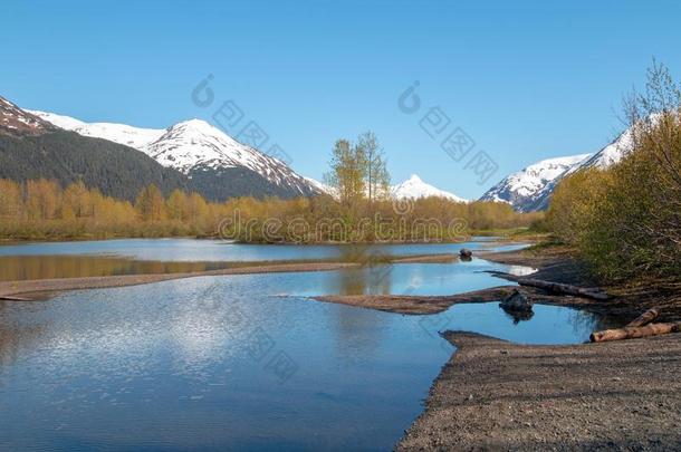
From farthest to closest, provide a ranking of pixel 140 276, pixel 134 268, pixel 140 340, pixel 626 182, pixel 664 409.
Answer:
pixel 134 268 → pixel 140 276 → pixel 626 182 → pixel 140 340 → pixel 664 409

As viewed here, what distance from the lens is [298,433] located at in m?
12.5

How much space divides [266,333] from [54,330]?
10.0 meters

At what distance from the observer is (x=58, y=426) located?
13086 mm

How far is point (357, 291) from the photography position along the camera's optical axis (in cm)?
3909

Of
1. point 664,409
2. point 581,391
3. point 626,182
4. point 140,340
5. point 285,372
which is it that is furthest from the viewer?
point 626,182

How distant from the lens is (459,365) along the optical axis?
1781cm

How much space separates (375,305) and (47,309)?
1923 centimetres

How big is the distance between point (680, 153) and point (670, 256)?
462cm

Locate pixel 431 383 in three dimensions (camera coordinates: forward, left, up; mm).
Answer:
(16203, -2786, -4819)

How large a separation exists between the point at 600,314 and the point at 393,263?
118 feet

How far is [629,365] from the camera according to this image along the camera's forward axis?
14984 mm

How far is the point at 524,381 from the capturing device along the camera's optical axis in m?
14.6

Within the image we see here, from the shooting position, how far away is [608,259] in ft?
93.3

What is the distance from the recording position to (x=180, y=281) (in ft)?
147

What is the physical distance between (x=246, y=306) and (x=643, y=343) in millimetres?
21088

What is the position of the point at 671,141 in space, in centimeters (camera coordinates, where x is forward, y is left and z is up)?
(2303, -1441, 369)

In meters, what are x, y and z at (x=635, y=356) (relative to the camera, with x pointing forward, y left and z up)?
(15.84, -8.84, -3.91)

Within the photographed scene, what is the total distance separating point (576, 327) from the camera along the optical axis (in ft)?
81.0

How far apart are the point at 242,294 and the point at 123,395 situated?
21725 mm

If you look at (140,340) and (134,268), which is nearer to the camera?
(140,340)

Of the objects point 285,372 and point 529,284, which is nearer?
point 285,372

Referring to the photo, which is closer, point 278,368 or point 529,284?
point 278,368
